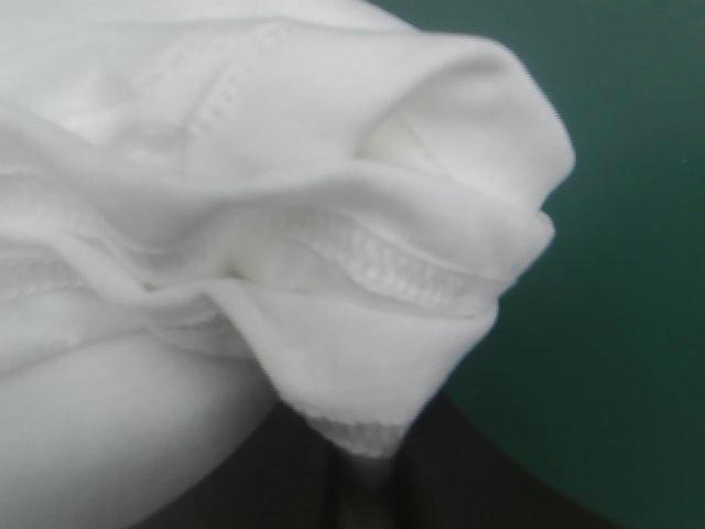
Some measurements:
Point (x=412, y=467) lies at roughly 7.3 cm from the camera.
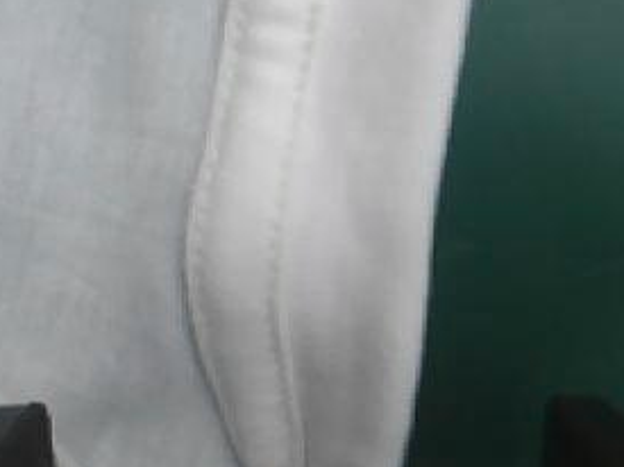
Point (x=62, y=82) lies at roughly 12.2 cm from the camera.
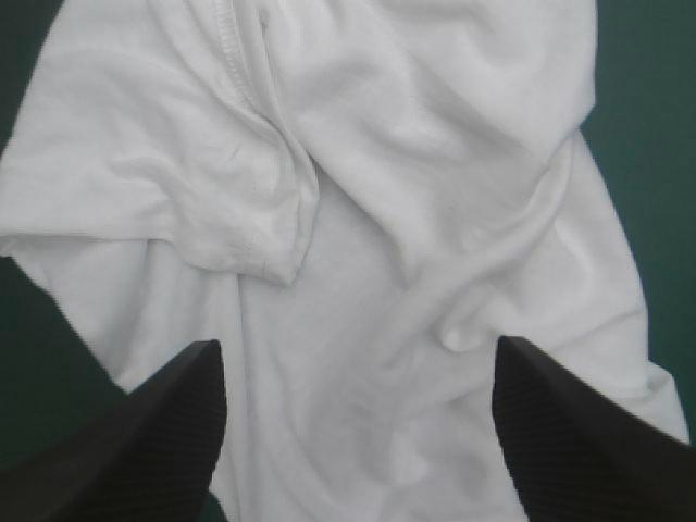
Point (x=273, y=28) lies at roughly 23.6 cm from the camera.
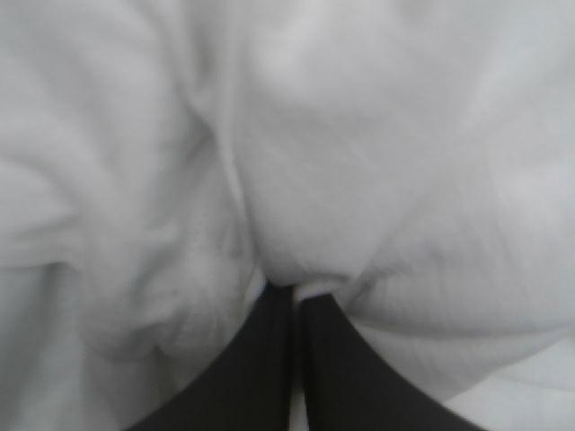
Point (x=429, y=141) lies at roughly 10.4 cm from the camera.
